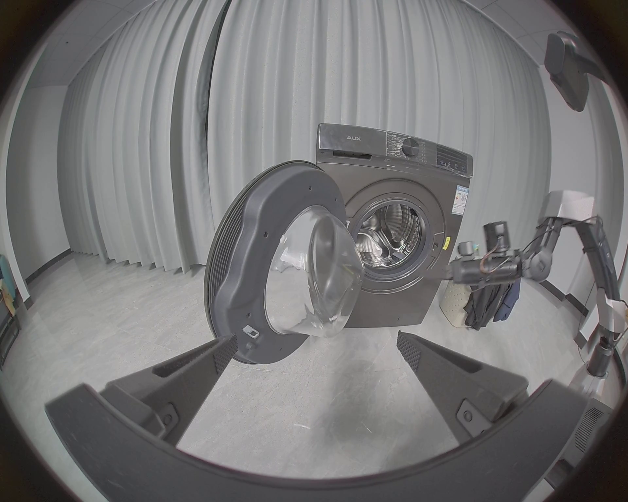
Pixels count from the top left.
The distance from the camera to the point at 411,157 is 45.6 centimetres.
The distance from the camera to the point at 429,238 is 58.2 centimetres.
The distance from the camera to the point at 260,338 is 26.5 centimetres.
The distance from the camera to the point at 409,213 is 62.5 centimetres.
The distance from the camera to the point at 376,327 is 76.6 centimetres.
The distance from the camera to the point at 289,243 is 26.2 centimetres.
